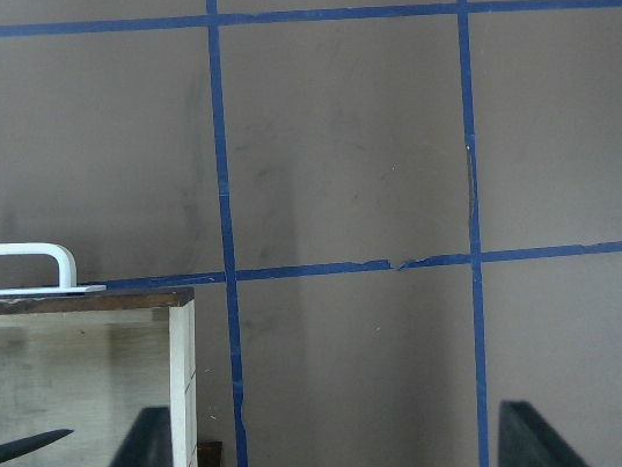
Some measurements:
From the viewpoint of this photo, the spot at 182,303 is 34 cm away.
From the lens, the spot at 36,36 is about 48 cm away.
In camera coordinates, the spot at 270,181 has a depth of 51 cm.
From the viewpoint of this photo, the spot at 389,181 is 52 cm away.
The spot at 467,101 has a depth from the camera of 52 cm.
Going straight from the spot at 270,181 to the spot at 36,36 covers 25 cm.
